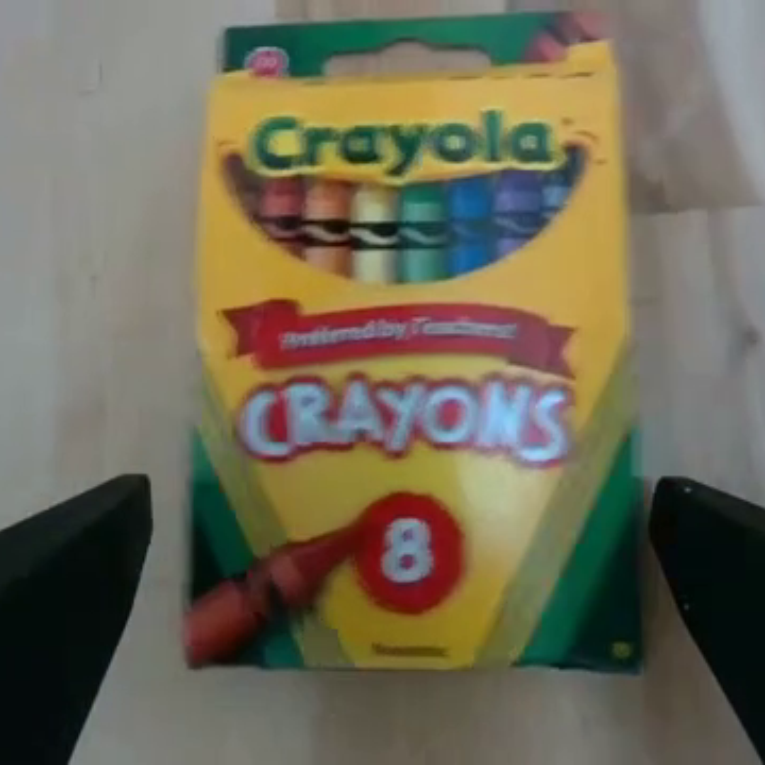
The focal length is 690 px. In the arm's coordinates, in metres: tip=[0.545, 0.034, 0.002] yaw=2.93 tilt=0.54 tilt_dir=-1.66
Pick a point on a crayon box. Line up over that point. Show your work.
Crayon box: pixel (415, 513)
Going straight down, the gripper lands at: (406, 503)
Gap right in the picture ≈ 0.001 m
Gap up in the picture ≈ -0.002 m
Picture right, in the arm's axes = (cos(yaw), sin(yaw)) = (cos(2.93), sin(2.93)) = (-0.978, 0.210)
Picture up, in the arm's axes = (-sin(yaw), cos(yaw)) = (-0.210, -0.978)
Move = gap right × picture right + gap up × picture up = 0.001 × (-0.978, 0.210) + (-0.002) × (-0.210, -0.978) = (-0.001, 0.002) m
New position = tip + move = (0.545, 0.034) + (-0.001, 0.002) = (0.544, 0.036) m
Distance to move = √((-0.001)² + 0.002²) = 0.002 m
Lined up to begin with (within 0.02 m)? 0.002 < 0.02, so yes
